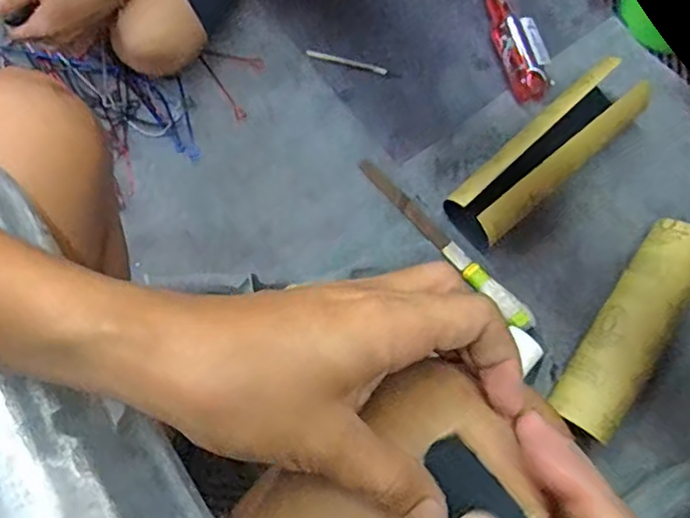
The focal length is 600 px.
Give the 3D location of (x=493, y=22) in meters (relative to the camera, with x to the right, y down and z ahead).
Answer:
(0.201, -0.321, 0.809)

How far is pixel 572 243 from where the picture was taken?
787 millimetres

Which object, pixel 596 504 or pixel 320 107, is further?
pixel 320 107

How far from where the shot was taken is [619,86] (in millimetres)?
808

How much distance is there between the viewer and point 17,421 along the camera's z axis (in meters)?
0.221

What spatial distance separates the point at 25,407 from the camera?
0.734ft

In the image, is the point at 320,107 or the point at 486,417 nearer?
the point at 486,417

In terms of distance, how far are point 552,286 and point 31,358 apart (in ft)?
2.277

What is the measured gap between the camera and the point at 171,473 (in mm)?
254

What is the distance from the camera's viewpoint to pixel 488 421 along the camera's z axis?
23.8cm

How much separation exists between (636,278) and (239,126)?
54.3 cm

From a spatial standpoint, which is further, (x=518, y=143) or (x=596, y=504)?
(x=518, y=143)

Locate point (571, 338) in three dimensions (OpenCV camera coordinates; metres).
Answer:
(0.286, 0.101, 0.753)

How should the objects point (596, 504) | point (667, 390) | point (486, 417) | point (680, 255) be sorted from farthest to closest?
point (667, 390)
point (680, 255)
point (486, 417)
point (596, 504)

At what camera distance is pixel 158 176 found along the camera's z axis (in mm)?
805

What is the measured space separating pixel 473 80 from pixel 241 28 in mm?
333

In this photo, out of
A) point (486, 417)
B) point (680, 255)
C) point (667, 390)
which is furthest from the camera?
point (667, 390)

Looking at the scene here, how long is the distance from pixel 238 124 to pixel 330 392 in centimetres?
67.6

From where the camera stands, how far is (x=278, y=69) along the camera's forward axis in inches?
32.81

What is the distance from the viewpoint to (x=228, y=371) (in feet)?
0.615

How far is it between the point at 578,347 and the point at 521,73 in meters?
0.356

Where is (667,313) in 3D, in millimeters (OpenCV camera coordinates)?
(377, 64, 699)

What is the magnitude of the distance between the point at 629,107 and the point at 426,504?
0.679 m
